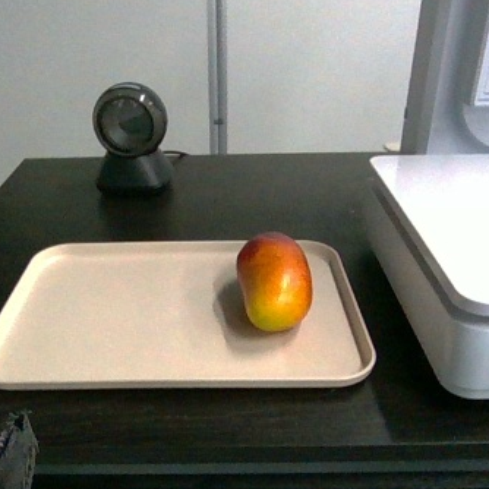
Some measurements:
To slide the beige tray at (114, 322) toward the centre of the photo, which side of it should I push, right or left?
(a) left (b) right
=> a
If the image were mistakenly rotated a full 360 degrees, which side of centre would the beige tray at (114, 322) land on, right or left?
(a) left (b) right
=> a
